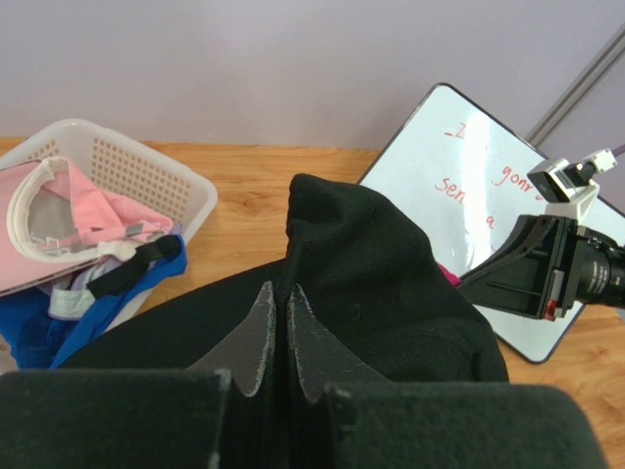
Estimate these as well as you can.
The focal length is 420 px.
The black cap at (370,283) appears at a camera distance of 17.8 cm.
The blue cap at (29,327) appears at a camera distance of 44.2 cm.
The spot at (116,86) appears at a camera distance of 65.5 cm.
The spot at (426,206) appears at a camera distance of 71.8 cm.
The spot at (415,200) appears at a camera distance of 71.7 cm.
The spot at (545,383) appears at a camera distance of 69.2 cm.
